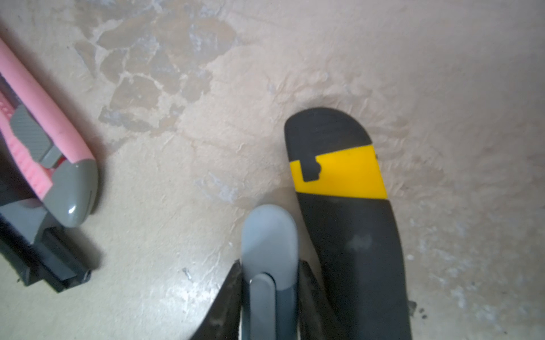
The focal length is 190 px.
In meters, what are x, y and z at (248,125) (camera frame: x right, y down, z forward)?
(-0.011, -0.022, 0.104)

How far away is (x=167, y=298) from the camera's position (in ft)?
0.345

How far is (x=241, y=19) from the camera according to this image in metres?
0.106

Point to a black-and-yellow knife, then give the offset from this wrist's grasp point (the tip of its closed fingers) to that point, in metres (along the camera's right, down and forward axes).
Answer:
(348, 206), offset (0.033, -0.036, -0.014)

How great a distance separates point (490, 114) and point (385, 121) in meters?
0.050

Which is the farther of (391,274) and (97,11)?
(97,11)

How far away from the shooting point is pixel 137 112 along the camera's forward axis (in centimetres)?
11.0

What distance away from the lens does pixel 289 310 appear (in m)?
0.082

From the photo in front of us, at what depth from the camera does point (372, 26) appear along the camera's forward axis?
0.330 feet

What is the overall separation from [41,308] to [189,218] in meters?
0.103

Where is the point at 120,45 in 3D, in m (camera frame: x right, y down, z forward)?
(-0.087, -0.067, 0.112)

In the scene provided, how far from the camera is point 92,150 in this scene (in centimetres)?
11.2

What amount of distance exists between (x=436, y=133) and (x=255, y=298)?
114mm

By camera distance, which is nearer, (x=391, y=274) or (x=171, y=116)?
(x=391, y=274)

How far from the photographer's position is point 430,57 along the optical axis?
9.8cm

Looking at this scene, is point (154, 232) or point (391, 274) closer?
point (391, 274)

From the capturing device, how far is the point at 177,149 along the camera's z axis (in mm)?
107

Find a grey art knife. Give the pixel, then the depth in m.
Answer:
[268, 232], 0.088 m

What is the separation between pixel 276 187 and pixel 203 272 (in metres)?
0.059
